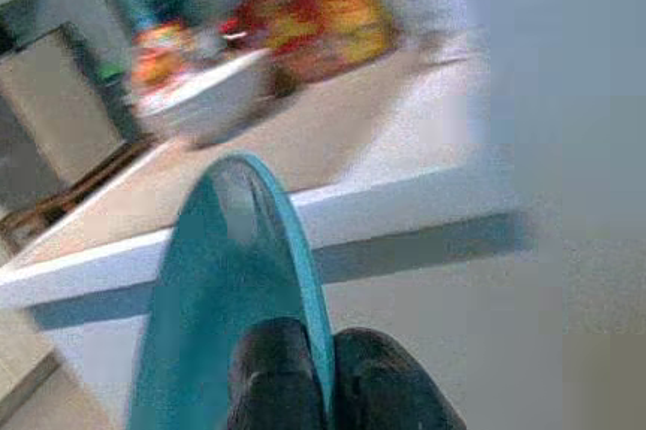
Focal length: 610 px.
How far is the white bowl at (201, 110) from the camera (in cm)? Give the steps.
Physical size ≈ 14.0 cm
Edges: (161, 137), (268, 68)
Size in the image = √((268 - 161)² + (137 - 68)²) = 127 px
Distance from the camera = focal length × physical size / size in the image = 610 × 14.0 / 127 = 67.2 cm
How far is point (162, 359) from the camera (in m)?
0.24
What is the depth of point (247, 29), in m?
0.72
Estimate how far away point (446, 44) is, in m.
0.54
